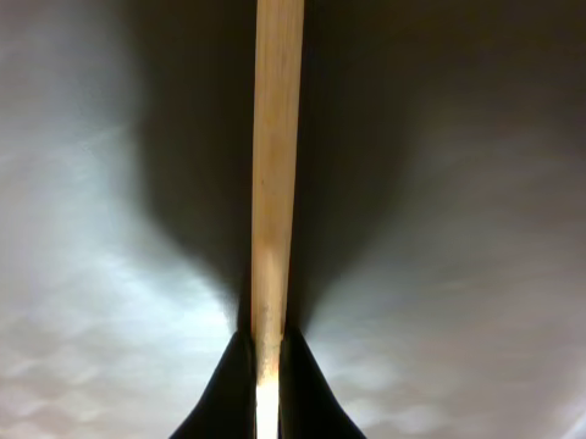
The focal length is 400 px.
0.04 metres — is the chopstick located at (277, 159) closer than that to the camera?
no
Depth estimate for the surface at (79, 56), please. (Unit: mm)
63 millimetres
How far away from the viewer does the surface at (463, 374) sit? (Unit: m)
0.108 metres
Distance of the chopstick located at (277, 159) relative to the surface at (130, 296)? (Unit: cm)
4.9 centimetres
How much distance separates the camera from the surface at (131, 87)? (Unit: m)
0.066 metres
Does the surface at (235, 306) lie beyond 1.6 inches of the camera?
yes
